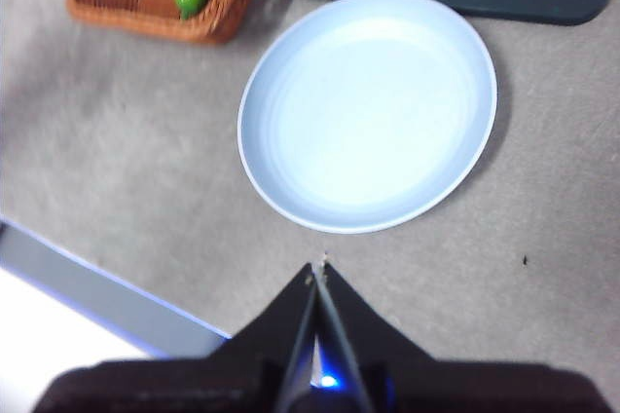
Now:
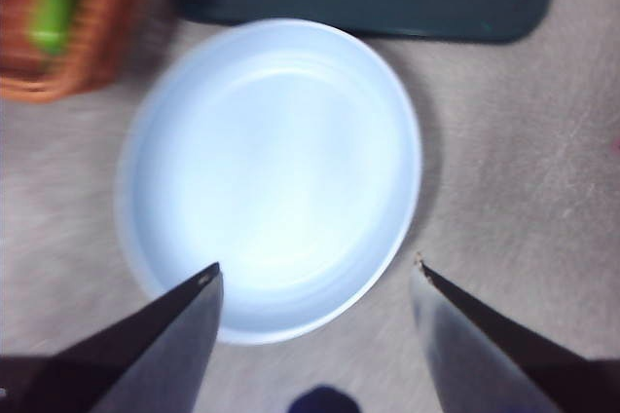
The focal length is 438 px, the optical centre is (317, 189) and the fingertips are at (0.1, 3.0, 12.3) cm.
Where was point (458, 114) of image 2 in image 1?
[528, 77]
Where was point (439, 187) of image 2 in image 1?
[507, 133]
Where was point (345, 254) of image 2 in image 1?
[420, 180]
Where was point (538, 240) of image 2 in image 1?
[588, 177]
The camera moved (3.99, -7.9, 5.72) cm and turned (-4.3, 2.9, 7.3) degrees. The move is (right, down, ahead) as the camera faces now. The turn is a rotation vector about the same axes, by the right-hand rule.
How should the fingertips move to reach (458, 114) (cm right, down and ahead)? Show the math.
Match in image 1: (528, 77)
Lens distortion: small
With the camera's turn undone = (528, 77) rotated by (4.3, -2.9, -7.3) degrees = (488, 19)
Shift in y = 19 − 114 = -95 px
Pixels from centre = 19 − 189 = -170 px
Depth = (focal length × move down − pixels from centre × move ahead) / shift = (438 × (-7.9) − (-170) × 5.72) / (-95) = (-3460.2 − (-972.4)) / (-95) = -2487.8 / (-95) = 26.2 cm
Right of the camera = (x − centre x) × depth / focal length = (458 − 317) × 26.2 / 438 = 8.4 cm
Down from the camera = (y − centre y) × depth / focal length = (114 − 189) × 26.2 / 438 = -4.5 cm
From the fingertips = (right, down, depth) − fingertips = (8.4, -4.5, 26.2) − (0.1, 3.0, 12.3) = (8.3, -7.5, 13.9) cm
Would closing now pinch that exact spot? no
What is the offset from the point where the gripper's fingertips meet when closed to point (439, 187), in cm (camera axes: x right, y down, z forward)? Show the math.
Match in image 1: (507, 133)
Lens distortion: small
With the camera's turn undone = (507, 133) rotated by (4.3, -2.9, -7.3) degrees = (473, 78)
Shift in y = 78 − 187 = -109 px
Pixels from centre = 78 − 189 = -111 px
Depth = (focal length × move down − pixels from centre × move ahead) / shift = (438 × (-7.9) − (-111) × 5.72) / (-109) = (-3460.2 − (-634.92)) / (-109) = -2825.28 / (-109) = 25.9 cm
Right of the camera = (x − centre x) × depth / focal length = (439 − 317) × 25.9 / 438 = 7.2 cm
Down from the camera = (y − centre y) × depth / focal length = (187 − 189) × 25.9 / 438 = -0.1 cm
From the fingertips = (right, down, depth) − fingertips = (7.2, -0.1, 25.9) − (0.1, 3.0, 12.3) = (7.1, -3.1, 13.6) cm
Would closing now pinch that exact spot? no
